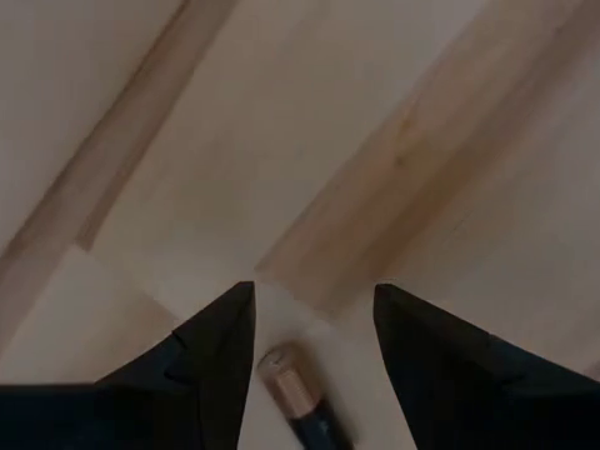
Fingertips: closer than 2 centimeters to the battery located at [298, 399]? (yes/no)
No
